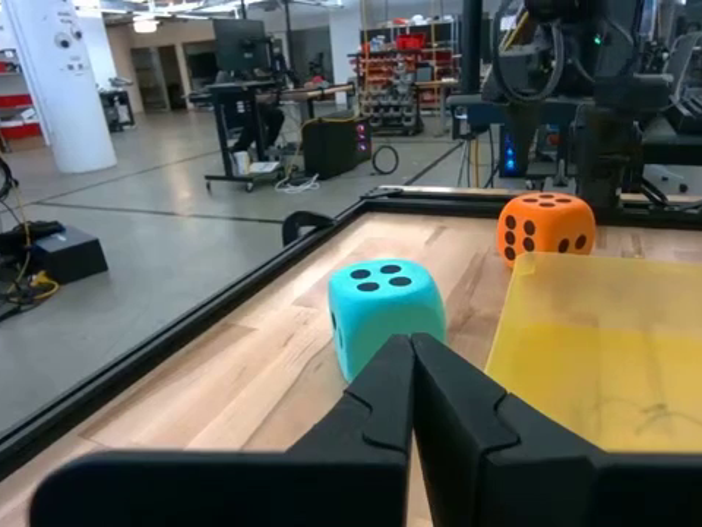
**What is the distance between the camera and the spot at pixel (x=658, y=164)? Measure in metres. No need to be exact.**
1.00 metres

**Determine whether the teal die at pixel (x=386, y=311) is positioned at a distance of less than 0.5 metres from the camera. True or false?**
true

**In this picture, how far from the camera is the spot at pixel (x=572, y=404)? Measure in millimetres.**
335 millimetres

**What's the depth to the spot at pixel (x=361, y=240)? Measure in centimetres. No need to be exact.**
70 centimetres

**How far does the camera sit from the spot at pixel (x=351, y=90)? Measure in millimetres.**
5266 millimetres

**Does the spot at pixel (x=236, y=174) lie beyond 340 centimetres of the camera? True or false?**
true

